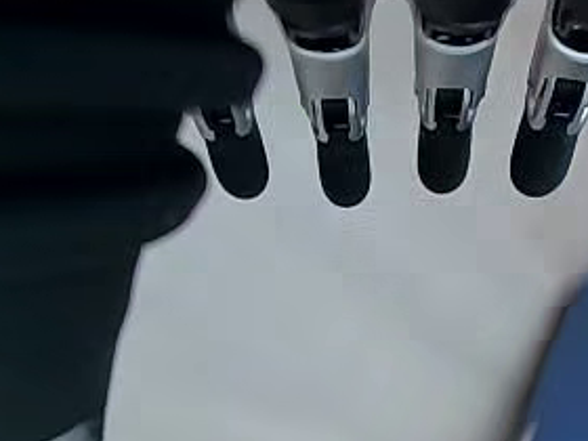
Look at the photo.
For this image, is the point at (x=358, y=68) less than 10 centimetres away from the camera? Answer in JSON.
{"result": false}
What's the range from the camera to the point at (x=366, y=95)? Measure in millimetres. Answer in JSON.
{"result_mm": 171}
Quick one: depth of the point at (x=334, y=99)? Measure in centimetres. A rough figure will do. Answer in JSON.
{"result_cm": 17}
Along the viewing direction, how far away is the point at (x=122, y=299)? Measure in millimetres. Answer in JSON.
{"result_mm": 65}
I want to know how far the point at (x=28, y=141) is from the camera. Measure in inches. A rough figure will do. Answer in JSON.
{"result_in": 2}
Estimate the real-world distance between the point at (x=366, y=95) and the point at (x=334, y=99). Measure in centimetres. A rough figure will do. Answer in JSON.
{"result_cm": 1}
